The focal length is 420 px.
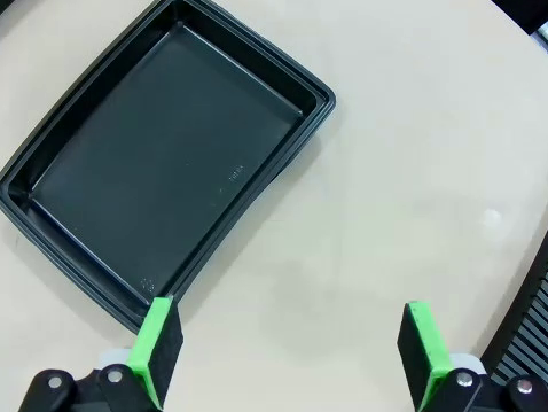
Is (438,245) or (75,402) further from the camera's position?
(438,245)

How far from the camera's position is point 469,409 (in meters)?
0.080

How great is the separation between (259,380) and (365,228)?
0.122 meters

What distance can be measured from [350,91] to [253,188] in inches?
4.24

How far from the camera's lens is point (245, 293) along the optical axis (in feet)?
0.844

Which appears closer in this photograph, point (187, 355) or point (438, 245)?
point (187, 355)

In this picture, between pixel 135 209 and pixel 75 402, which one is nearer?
pixel 75 402

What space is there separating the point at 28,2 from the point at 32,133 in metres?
0.134

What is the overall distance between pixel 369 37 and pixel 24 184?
268 mm

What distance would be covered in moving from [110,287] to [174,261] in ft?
0.143

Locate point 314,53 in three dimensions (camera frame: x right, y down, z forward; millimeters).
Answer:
(29, -110, 285)

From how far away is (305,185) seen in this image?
0.271 metres

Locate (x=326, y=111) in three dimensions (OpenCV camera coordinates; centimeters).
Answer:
(3.2, -5.8, 25.0)

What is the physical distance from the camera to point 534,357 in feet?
0.838

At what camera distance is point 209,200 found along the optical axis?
0.851 ft

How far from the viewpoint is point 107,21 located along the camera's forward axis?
269mm

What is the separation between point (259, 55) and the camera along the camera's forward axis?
0.254 m

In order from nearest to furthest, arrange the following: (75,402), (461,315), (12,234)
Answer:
(75,402) → (12,234) → (461,315)

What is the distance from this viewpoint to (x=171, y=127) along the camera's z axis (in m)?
0.262

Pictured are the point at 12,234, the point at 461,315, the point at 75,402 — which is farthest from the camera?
the point at 461,315

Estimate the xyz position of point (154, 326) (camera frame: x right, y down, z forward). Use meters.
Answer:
(-0.035, 0.036, 0.115)

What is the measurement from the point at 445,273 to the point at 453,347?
0.055 m

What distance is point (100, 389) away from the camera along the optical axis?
0.090 m
